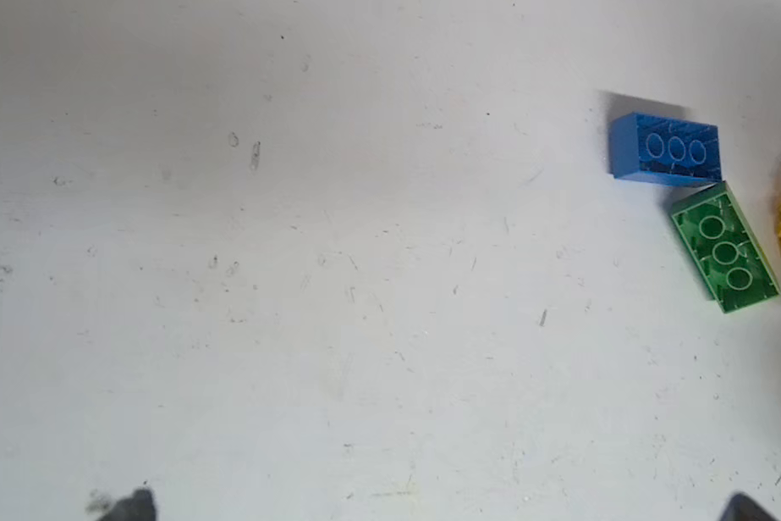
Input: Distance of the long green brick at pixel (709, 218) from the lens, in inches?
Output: 12.8in.
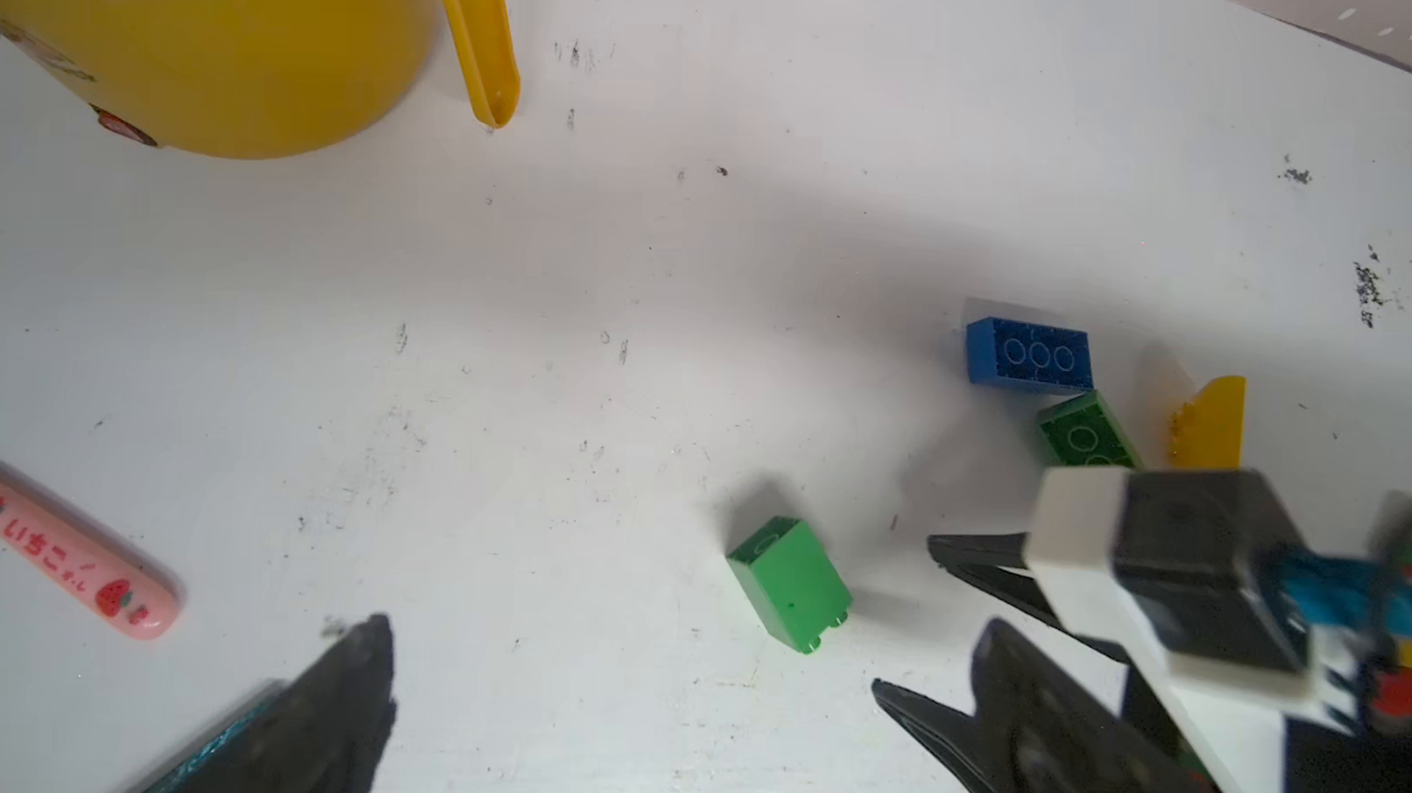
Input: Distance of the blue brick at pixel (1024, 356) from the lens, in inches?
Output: 12.5in.
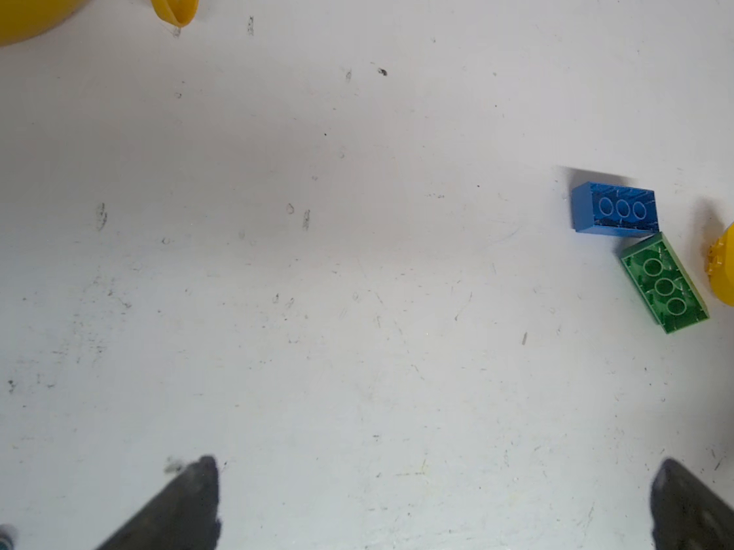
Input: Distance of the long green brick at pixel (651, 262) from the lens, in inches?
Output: 13.0in.
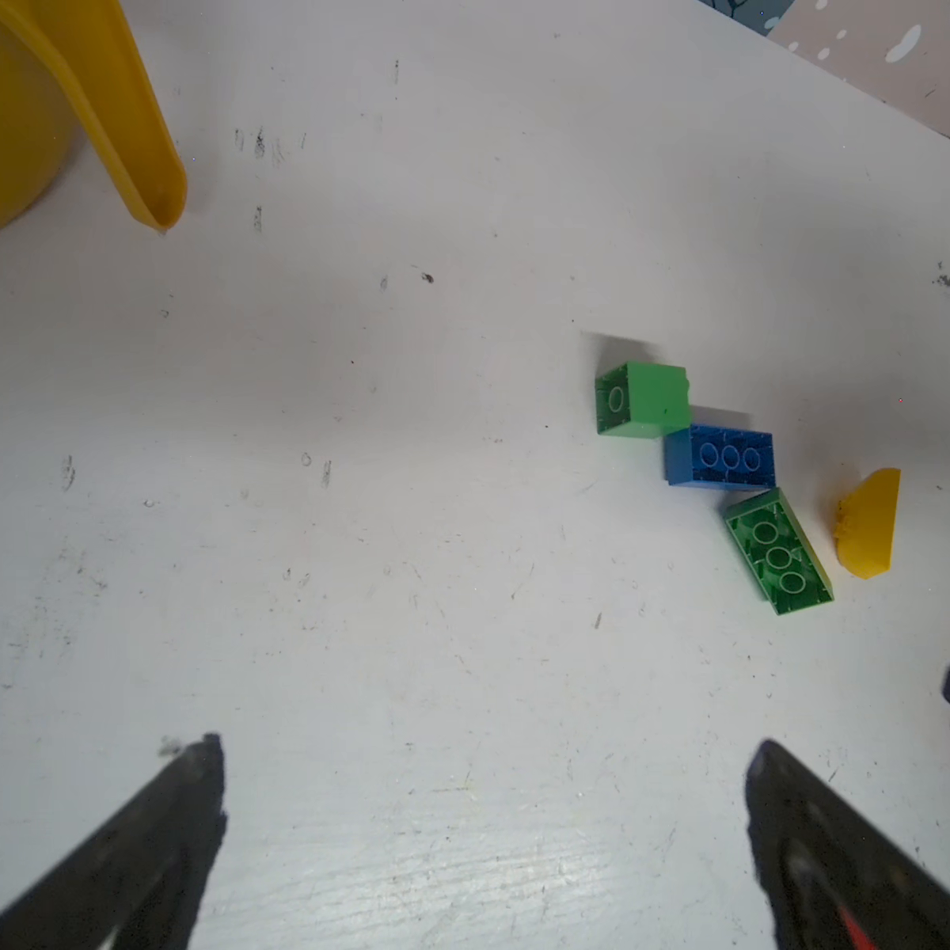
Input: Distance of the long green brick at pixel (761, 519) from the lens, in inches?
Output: 12.3in.
